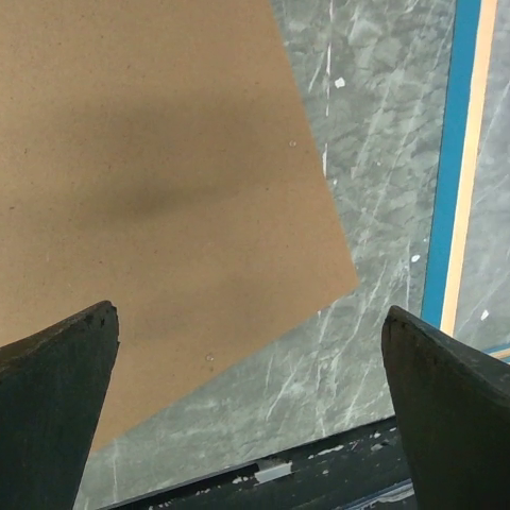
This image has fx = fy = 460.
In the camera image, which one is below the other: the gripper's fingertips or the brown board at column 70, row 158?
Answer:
The gripper's fingertips appear below the brown board at column 70, row 158 in the camera image.
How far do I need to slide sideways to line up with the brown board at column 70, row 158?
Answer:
The lateral move that lines the hand up with the brown board at column 70, row 158 is 9.2 cm to the left.
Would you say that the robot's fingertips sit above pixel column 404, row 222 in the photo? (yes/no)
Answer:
No.
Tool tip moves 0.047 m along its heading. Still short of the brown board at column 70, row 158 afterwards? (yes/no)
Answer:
yes
